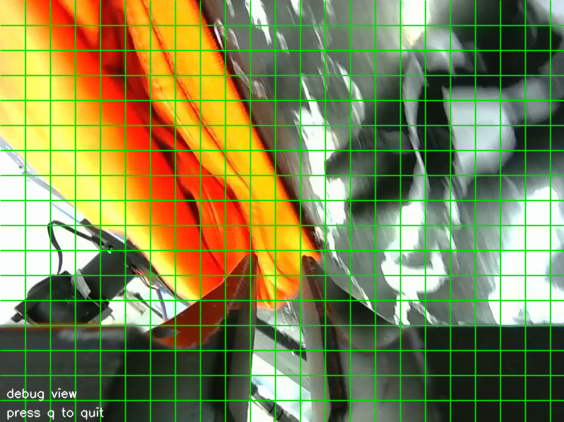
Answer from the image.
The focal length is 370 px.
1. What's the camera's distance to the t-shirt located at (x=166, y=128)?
15.2 centimeters.
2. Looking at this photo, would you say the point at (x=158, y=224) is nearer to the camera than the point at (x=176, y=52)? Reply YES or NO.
NO.
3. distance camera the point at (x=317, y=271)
12.2 centimeters.
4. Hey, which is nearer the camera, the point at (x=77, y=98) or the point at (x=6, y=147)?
The point at (x=77, y=98).
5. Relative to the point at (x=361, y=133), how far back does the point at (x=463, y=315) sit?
3.5 centimeters.
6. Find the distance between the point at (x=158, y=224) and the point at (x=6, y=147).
58.1 centimeters.
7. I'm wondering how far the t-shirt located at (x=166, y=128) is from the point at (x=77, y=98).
3.3 centimeters.
